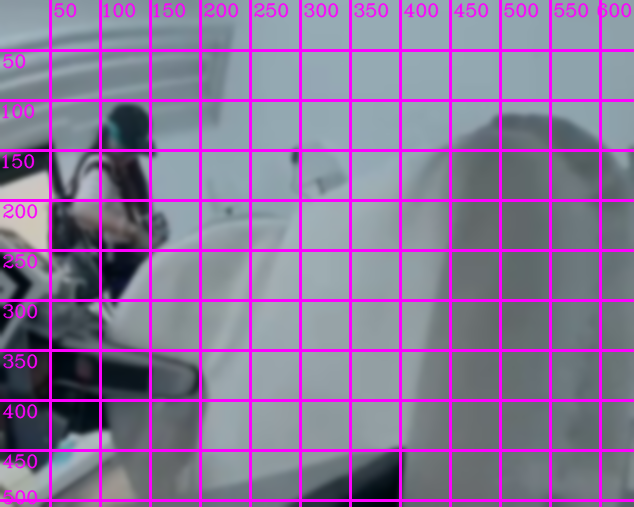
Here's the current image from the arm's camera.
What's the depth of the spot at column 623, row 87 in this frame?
The camera is 0.67 m from the spot at column 623, row 87.
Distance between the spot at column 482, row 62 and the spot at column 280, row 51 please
Roughly 1.17 m.
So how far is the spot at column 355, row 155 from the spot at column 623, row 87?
Best guess: 1.14 m.
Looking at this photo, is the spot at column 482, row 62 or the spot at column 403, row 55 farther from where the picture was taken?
The spot at column 403, row 55, it's more distant.
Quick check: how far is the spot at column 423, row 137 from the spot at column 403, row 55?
Around 0.33 m, point to point.
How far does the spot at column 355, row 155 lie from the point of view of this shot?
The camera is 1.61 m from the spot at column 355, row 155.
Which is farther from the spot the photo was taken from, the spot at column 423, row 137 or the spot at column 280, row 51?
the spot at column 280, row 51
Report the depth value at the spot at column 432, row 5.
Close to 1.06 m.
